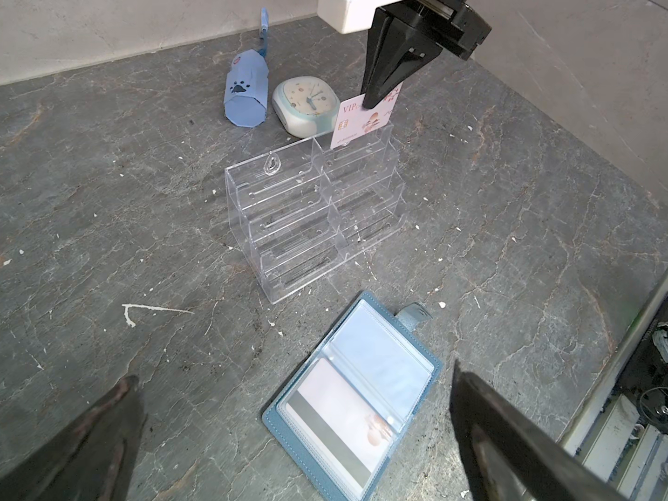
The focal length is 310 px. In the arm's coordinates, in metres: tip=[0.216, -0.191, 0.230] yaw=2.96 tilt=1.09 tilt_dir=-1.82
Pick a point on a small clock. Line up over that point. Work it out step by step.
Small clock: pixel (306, 107)
Where the gripper would land: (267, 436)
Gap right in the image ≈ 0.037 m
Gap up in the image ≈ 0.378 m
Image right, in the arm's axes = (cos(yaw), sin(yaw)) = (cos(2.96), sin(2.96)) = (-0.984, 0.181)
Image up, in the arm's axes = (-sin(yaw), cos(yaw)) = (-0.181, -0.984)
Move = gap right * image right + gap up * image up = 0.037 * (-0.984, 0.181) + 0.378 * (-0.181, -0.984) = (-0.105, -0.365) m
New position = tip + move = (0.216, -0.191) + (-0.105, -0.365) = (0.111, -0.556) m
Length of the move = sqrt((-0.105)^2 + (-0.365)^2) = 0.380 m
Lined up to begin with (within 0.02 m)? 0.380 >= 0.02, so no
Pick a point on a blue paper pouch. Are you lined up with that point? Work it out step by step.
Blue paper pouch: pixel (245, 92)
Where the gripper would land: (267, 436)
Gap right in the image ≈ -0.049 m
Gap up in the image ≈ 0.351 m
Image right, in the arm's axes = (cos(yaw), sin(yaw)) = (cos(2.96), sin(2.96)) = (-0.984, 0.181)
Image up, in the arm's axes = (-sin(yaw), cos(yaw)) = (-0.181, -0.984)
Move = gap right * image right + gap up * image up = -0.049 * (-0.984, 0.181) + 0.351 * (-0.181, -0.984) = (-0.015, -0.354) m
New position = tip + move = (0.216, -0.191) + (-0.015, -0.354) = (0.201, -0.545) m
Length of the move = sqrt((-0.015)^2 + (-0.354)^2) = 0.354 m
Lined up (within 0.02 m)? 0.354 >= 0.02, so no
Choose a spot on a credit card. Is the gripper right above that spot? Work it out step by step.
Credit card: pixel (361, 121)
Where the gripper would land: (267, 436)
Gap right in the image ≈ 0.080 m
Gap up in the image ≈ 0.252 m
Image right, in the arm's axes = (cos(yaw), sin(yaw)) = (cos(2.96), sin(2.96)) = (-0.984, 0.181)
Image up, in the arm's axes = (-sin(yaw), cos(yaw)) = (-0.181, -0.984)
Move = gap right * image right + gap up * image up = 0.080 * (-0.984, 0.181) + 0.252 * (-0.181, -0.984) = (-0.124, -0.233) m
New position = tip + move = (0.216, -0.191) + (-0.124, -0.233) = (0.092, -0.424) m
Length of the move = sqrt((-0.124)^2 + (-0.233)^2) = 0.264 m
Lined up (within 0.02 m)? 0.264 >= 0.02, so no
